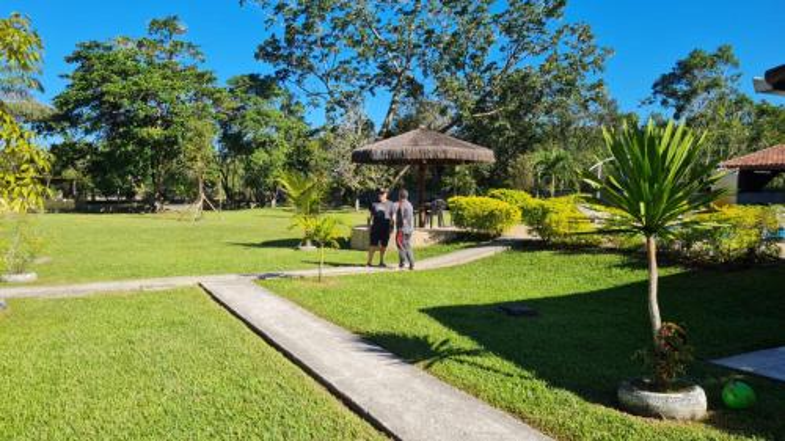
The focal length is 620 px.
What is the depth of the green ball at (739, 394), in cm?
475.4
